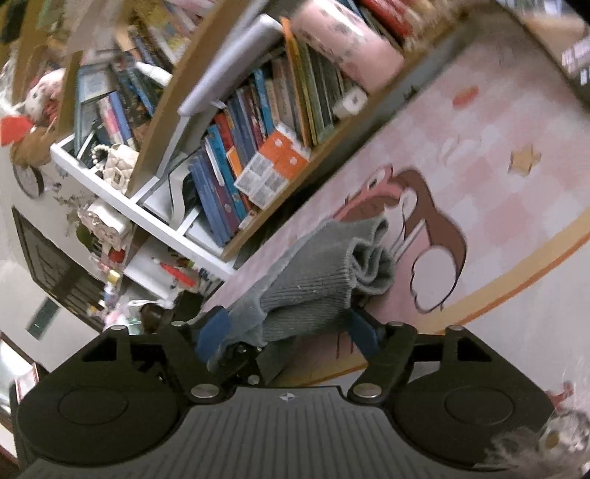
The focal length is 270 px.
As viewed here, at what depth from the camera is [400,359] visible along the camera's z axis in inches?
2.53

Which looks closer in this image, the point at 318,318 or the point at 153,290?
the point at 318,318

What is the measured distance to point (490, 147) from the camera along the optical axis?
15.0cm

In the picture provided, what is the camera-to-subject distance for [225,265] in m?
0.67

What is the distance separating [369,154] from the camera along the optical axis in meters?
0.35

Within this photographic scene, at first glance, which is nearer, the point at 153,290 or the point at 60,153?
the point at 60,153

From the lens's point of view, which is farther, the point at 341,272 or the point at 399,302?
the point at 399,302

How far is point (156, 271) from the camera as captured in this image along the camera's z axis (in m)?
0.99

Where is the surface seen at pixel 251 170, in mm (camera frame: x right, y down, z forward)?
(-62, -141, 501)

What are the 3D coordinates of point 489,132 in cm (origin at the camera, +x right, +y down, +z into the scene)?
(15.9, -8.8, 15.6)

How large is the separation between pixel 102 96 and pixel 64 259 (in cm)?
158.9

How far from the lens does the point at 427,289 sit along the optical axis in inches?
5.75

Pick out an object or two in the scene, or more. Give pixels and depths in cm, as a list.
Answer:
- checked mat [479,122]: 17.3 cm
- ribbed knit garment [316,280]: 13.4 cm

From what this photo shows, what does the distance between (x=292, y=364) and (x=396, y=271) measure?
4.57 inches

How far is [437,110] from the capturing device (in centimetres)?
24.7

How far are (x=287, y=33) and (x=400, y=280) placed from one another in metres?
0.43

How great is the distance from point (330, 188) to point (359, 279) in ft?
0.96

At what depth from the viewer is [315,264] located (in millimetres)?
140
